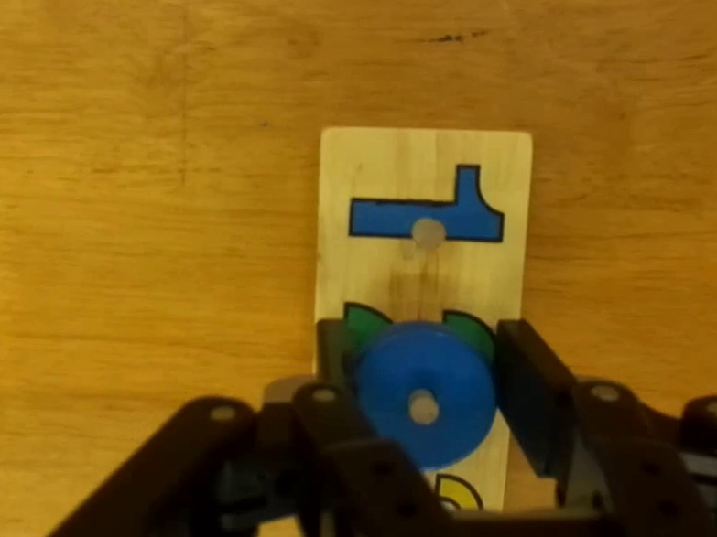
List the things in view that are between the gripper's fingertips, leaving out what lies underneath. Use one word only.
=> Disc
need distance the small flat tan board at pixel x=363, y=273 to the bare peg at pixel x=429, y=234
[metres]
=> 0.020 metres.
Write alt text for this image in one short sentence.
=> A dark gripper holds a blue disc over a small wooden board printed with a blue number 1.
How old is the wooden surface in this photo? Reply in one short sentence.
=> The photo can't show how old the wooden surface is.
